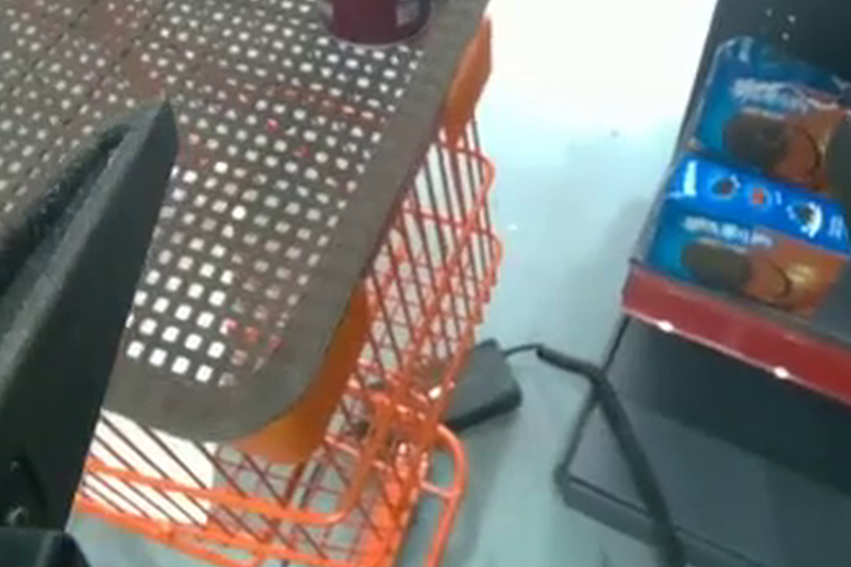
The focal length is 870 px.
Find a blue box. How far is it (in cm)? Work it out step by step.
Position in the image: (751, 238)
Endpoints: (662, 210), (844, 267)
Apparent size = √((844 - 662)² + (267 - 210)²) = 191 px
Actual size ≈ 14.2 cm
Depth = focal length × actual size / apparent size = 870 × 14.2 / 191 = 64.7 cm
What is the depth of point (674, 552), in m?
0.964
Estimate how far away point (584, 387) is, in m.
1.139
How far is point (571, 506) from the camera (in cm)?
103.8
